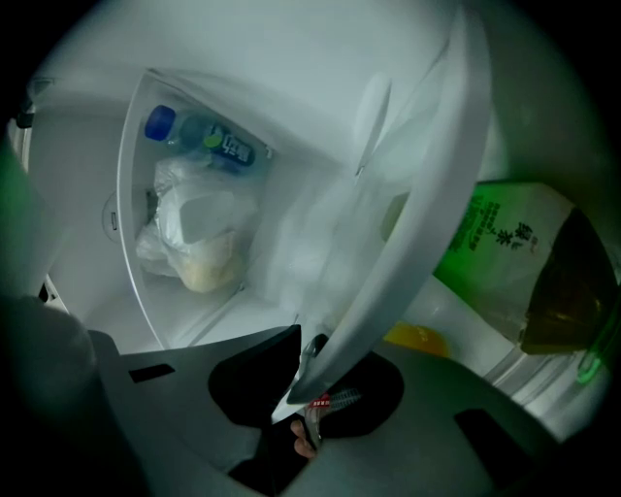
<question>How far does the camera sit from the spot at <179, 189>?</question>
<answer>14.4 cm.</answer>
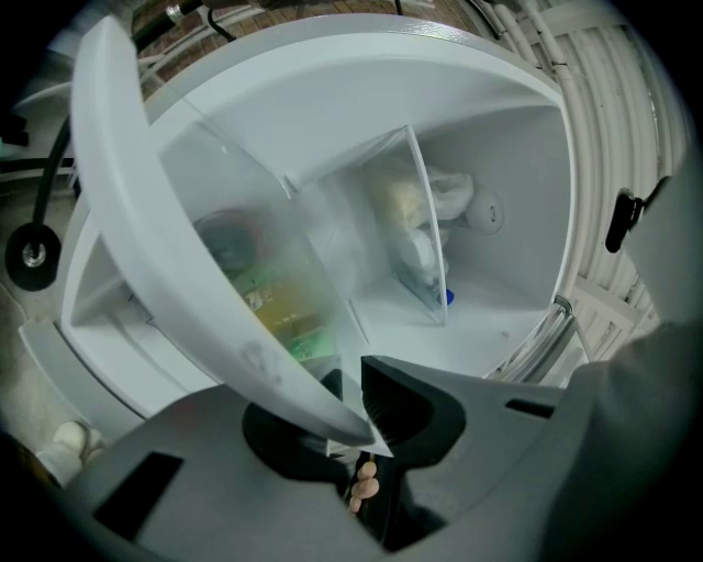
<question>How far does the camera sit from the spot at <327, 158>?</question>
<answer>24.1 cm.</answer>
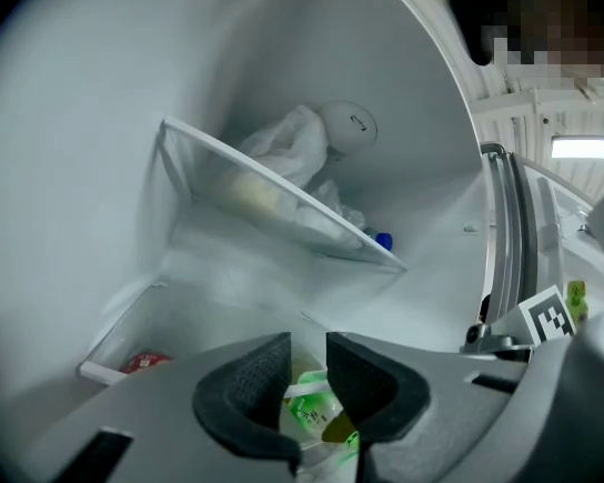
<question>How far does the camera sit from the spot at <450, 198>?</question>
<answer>26.4 cm.</answer>
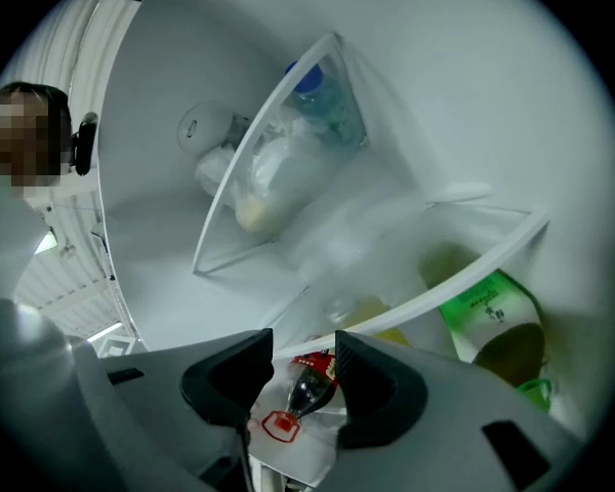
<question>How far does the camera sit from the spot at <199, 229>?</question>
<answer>34.2 cm.</answer>
